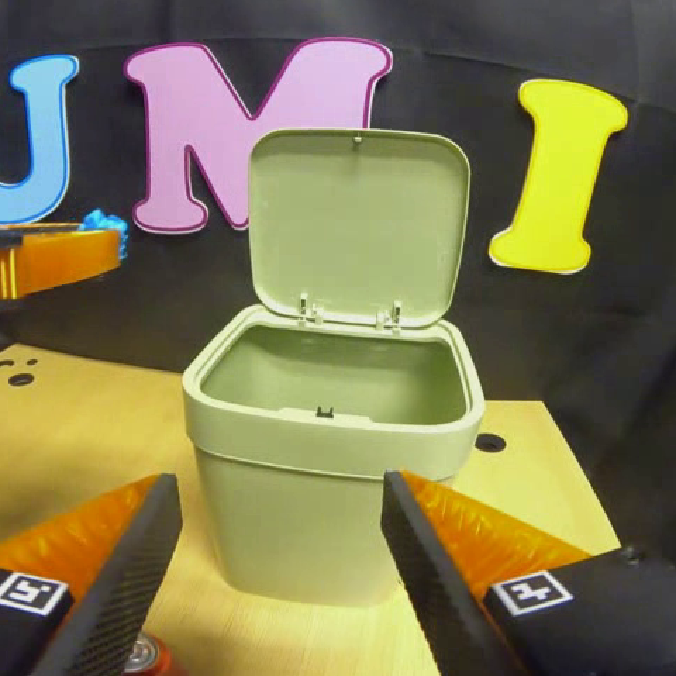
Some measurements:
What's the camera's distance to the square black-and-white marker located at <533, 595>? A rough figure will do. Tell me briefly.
Close to 6 cm.
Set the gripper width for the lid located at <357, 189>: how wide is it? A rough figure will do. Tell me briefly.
About 18 cm, judging by the image.
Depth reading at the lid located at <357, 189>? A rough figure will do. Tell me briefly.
Looks like 36 cm.
